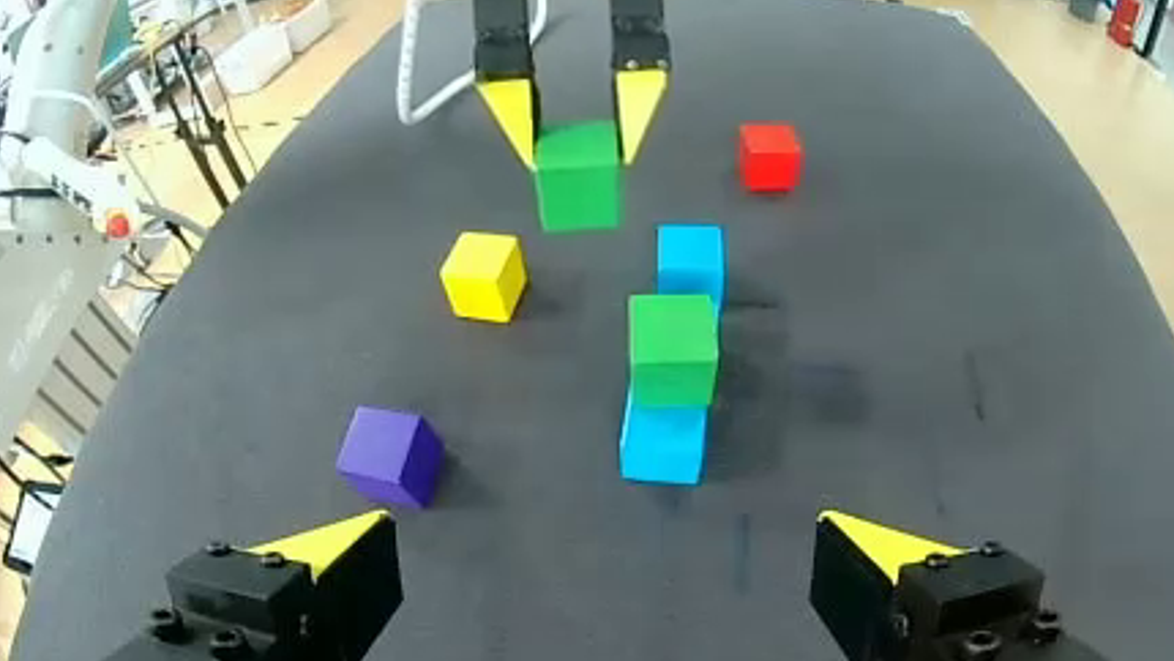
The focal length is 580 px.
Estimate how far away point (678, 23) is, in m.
0.508
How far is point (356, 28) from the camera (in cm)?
268.3
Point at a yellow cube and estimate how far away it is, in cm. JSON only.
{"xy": [484, 277], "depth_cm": 26.0}
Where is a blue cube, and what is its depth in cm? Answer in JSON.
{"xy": [692, 249], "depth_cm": 26.4}
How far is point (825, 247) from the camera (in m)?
0.303
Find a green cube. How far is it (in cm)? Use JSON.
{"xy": [673, 326], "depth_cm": 19.7}
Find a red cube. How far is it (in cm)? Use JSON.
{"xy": [768, 154], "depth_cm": 31.9}
